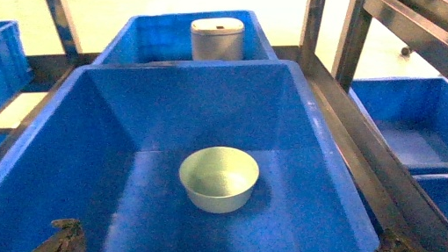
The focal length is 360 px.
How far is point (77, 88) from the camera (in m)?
0.546
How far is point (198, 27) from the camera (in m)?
0.868
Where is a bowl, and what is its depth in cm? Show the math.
Position in the image: (218, 179)
Edges: (180, 180), (256, 180)
Size in pixels = 256 - 180 = 76 px
Real size ≈ 11.6 cm
Distance = focal length × real size / size in pixels = 360 × 11.6 / 76 = 54.9 cm
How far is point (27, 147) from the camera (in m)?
0.401
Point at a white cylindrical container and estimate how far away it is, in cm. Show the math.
Position in the image: (217, 36)
Edges: (191, 39), (243, 39)
Size in pixels = 243 - 191 = 52 px
Real size ≈ 12.8 cm
Distance = focal length × real size / size in pixels = 360 × 12.8 / 52 = 88.6 cm
